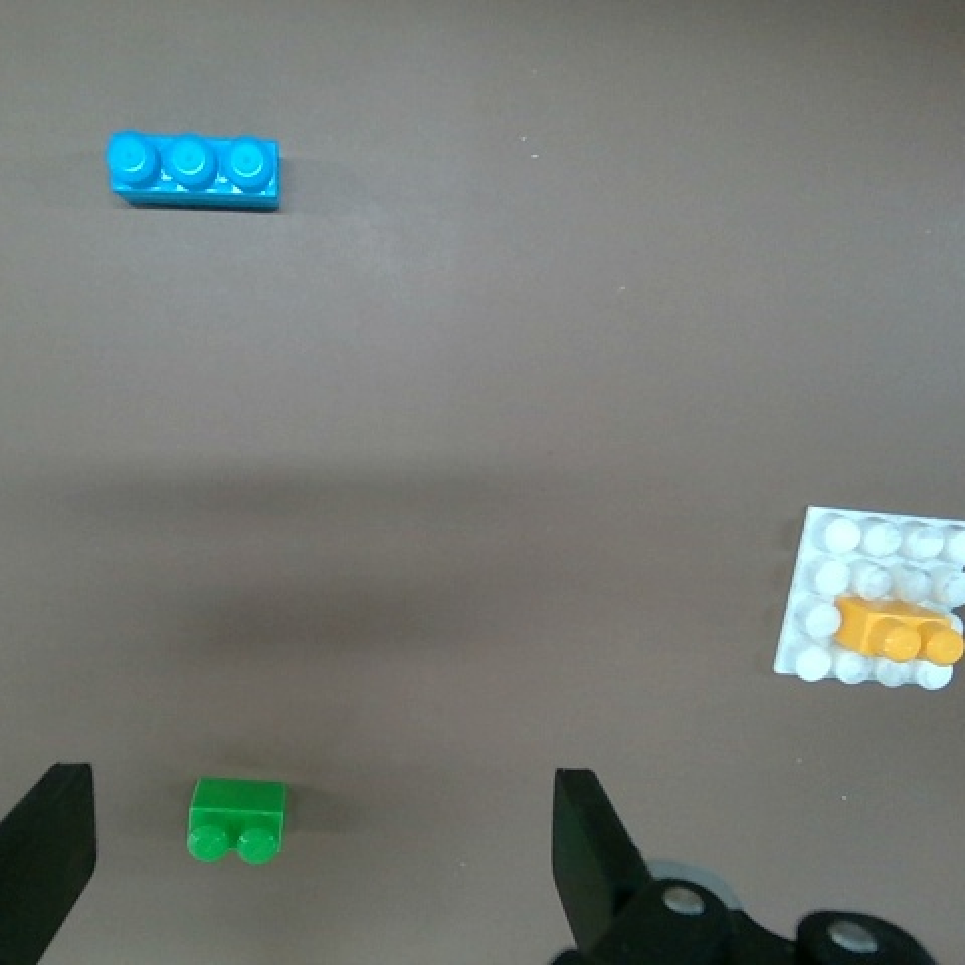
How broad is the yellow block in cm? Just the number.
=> 3.9
